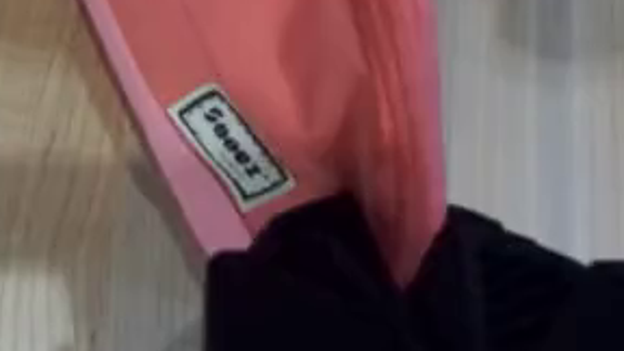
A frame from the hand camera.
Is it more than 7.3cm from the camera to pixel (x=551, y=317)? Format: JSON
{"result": true}
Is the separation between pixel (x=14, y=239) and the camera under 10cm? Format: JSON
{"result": false}
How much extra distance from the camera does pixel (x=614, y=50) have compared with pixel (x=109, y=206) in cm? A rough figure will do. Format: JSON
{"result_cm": 7}
